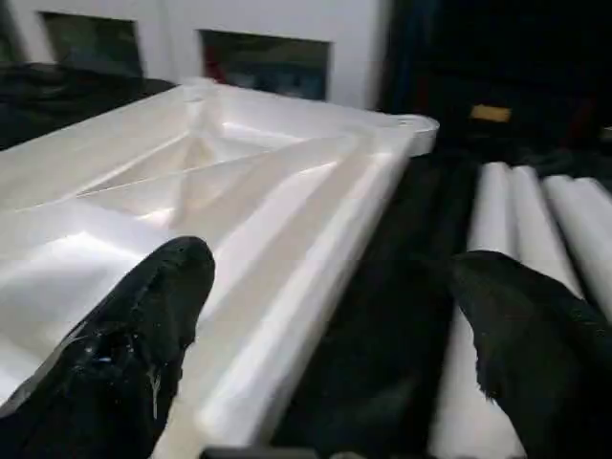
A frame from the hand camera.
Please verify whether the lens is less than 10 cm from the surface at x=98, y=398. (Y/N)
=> Y.
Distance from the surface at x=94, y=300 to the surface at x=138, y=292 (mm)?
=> 229 mm.
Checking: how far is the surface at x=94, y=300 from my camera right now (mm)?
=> 261 mm.
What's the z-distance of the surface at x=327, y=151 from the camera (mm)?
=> 435 mm.
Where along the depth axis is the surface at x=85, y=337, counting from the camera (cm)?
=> 5.7 cm.
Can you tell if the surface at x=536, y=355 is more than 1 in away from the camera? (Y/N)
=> Y.
